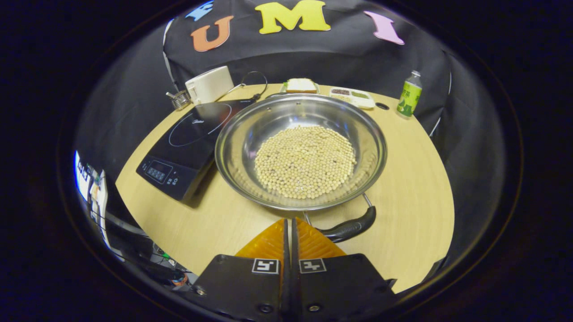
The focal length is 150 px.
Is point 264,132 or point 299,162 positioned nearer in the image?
point 299,162

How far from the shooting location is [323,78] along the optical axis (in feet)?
1.99

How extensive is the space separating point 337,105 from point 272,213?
0.28m

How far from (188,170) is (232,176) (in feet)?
0.33

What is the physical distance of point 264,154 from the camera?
280 millimetres

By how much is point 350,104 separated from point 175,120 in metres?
0.68

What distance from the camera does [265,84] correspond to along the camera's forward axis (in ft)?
2.01

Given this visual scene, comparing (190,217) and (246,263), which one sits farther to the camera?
(190,217)

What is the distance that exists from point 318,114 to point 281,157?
15.0 cm

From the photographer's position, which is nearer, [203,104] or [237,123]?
[237,123]

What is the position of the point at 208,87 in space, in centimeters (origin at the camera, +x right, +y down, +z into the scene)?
(-33.1, -36.4, 45.5)

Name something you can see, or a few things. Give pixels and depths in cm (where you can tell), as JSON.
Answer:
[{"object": "wooden table", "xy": [416, 188]}, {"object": "steel pot", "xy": [301, 152], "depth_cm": 27.4}, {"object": "induction cooktop", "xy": [186, 147], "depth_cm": 25.4}]

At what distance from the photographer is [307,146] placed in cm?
28.2

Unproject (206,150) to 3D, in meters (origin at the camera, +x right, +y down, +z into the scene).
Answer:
(-0.158, -0.030, 0.245)

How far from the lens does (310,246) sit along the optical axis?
0.09 meters

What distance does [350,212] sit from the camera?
202 millimetres

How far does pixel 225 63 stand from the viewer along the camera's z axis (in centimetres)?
57.6

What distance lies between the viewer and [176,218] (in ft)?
0.67
